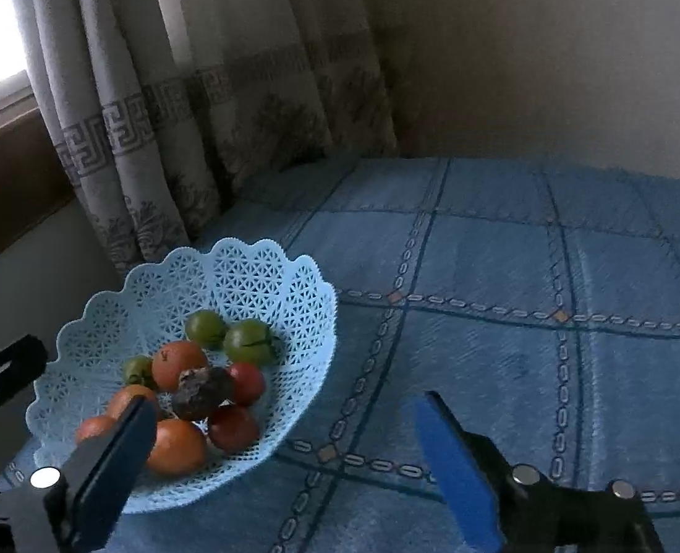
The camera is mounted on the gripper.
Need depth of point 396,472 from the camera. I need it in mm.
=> About 178 mm.
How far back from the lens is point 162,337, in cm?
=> About 28.0 cm.
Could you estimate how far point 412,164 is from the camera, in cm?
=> About 48.8 cm.
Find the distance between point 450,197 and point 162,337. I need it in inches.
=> About 12.3 in.
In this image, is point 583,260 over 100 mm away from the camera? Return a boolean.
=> True
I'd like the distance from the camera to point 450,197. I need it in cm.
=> About 38.8 cm.
